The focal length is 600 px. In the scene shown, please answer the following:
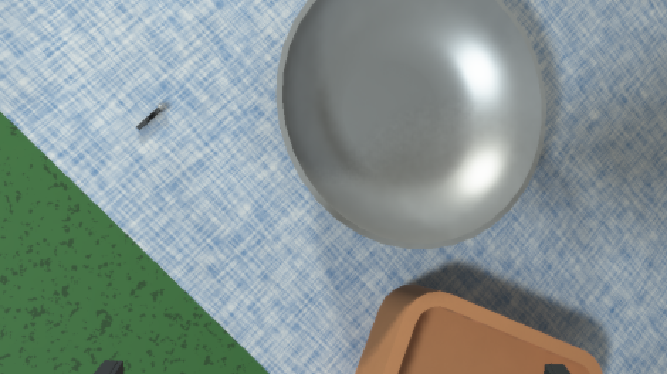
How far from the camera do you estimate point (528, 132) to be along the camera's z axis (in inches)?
12.97

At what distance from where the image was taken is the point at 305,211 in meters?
0.324

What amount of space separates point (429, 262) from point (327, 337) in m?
0.073

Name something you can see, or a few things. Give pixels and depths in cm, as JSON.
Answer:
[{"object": "bowl", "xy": [410, 102], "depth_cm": 34.1}, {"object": "bolt", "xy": [151, 116], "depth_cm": 29.8}, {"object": "tray", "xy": [457, 361], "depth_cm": 34.5}]

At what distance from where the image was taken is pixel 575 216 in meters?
0.378

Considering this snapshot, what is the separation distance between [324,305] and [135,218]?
10.9 centimetres

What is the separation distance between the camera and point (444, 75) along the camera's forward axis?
348 mm

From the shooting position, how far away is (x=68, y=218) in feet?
0.947

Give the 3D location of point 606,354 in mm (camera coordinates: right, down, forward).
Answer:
(173, 106, 381)

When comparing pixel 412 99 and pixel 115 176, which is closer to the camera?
pixel 115 176

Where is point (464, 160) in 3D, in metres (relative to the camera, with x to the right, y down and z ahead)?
(0.076, -0.015, 0.344)

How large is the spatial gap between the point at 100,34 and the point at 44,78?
0.034 metres

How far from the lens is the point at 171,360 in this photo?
30.1 cm

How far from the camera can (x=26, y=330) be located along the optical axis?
28.2 cm

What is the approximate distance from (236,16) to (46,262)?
15.5 centimetres

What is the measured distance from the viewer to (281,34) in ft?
1.061

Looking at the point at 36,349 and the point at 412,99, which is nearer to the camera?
the point at 36,349
